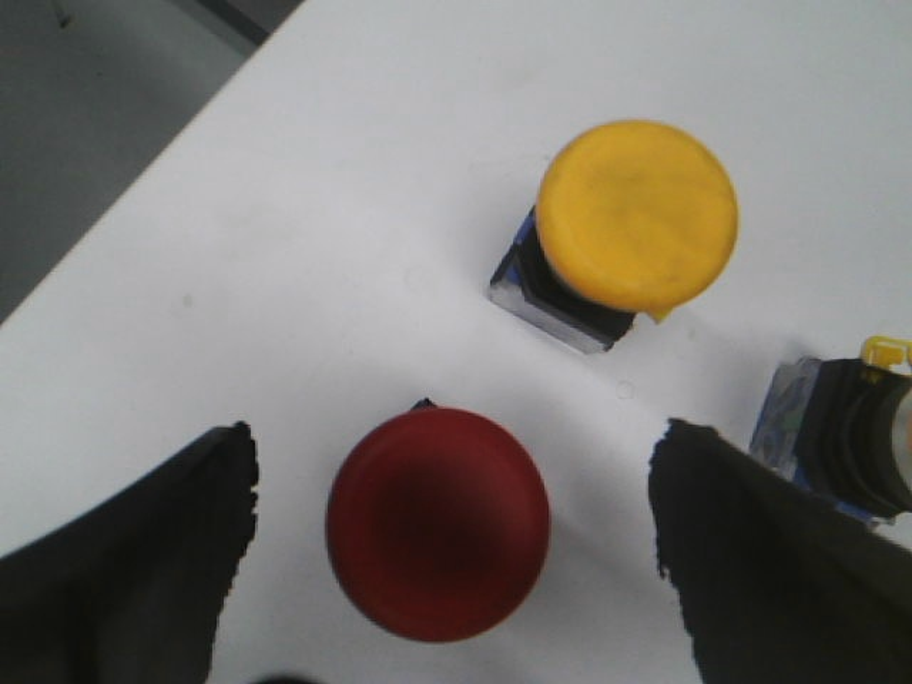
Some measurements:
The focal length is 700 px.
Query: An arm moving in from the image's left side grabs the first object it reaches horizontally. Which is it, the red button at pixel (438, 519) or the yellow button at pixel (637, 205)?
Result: The red button.
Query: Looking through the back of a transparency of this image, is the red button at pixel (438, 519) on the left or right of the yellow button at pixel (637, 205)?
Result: Right.
